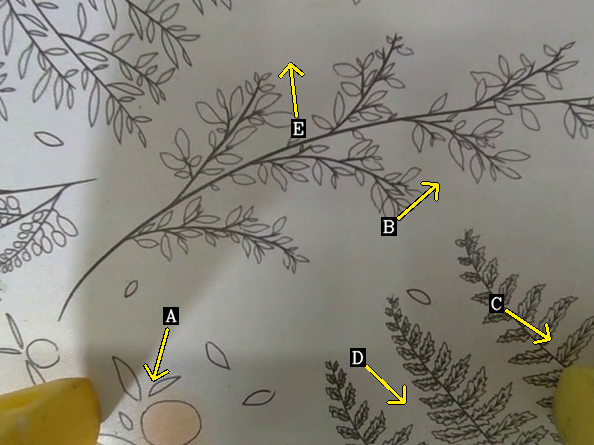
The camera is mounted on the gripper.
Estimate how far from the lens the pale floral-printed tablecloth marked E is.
Estimated at 3.5 in.
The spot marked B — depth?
The camera is 3.5 in from the spot marked B.
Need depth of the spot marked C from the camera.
3.5 in or so.
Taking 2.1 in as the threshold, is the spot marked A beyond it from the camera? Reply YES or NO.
YES.
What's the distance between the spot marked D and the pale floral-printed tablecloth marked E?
Roughly 2.8 in in a straight line.
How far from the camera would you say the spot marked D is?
Roughly 3.7 in.
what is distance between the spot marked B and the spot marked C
About 1.5 in, straight-line.
